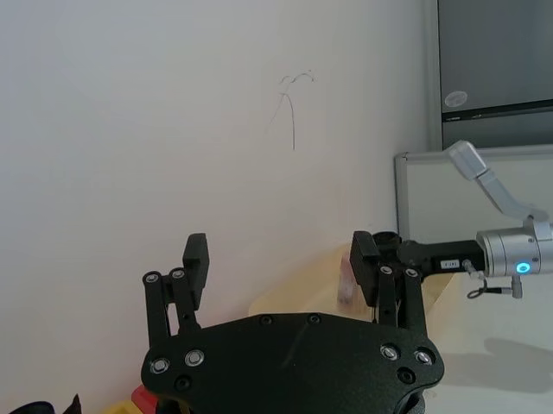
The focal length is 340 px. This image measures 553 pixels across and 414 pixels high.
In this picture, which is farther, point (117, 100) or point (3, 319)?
point (117, 100)

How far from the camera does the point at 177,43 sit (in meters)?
0.482

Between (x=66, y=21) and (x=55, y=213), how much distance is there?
8.55 inches

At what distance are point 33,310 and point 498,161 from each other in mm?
982

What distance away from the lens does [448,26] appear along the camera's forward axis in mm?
1094

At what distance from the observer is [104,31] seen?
40.9 centimetres

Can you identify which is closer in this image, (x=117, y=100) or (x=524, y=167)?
(x=117, y=100)

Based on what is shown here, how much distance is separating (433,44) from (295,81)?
0.736m

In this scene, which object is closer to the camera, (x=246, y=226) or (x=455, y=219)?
(x=246, y=226)

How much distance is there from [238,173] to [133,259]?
220mm

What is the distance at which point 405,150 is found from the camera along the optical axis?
1088 mm

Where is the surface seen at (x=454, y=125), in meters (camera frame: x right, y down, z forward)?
(0.608, -0.293, 1.157)

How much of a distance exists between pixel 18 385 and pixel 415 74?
1.219m

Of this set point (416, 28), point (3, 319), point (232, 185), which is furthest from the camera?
point (416, 28)

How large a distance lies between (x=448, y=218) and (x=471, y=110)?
0.408 m

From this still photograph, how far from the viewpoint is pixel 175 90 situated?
1.593 ft

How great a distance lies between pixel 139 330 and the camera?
466mm

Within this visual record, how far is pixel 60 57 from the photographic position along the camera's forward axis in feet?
1.237

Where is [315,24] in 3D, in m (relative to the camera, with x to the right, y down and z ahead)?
(0.082, -0.395, 0.715)

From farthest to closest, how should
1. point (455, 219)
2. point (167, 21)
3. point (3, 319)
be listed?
point (455, 219)
point (167, 21)
point (3, 319)

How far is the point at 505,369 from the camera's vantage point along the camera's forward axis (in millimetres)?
468

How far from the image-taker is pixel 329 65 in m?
0.757

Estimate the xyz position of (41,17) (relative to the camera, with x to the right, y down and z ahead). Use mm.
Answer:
(-252, -207, 361)
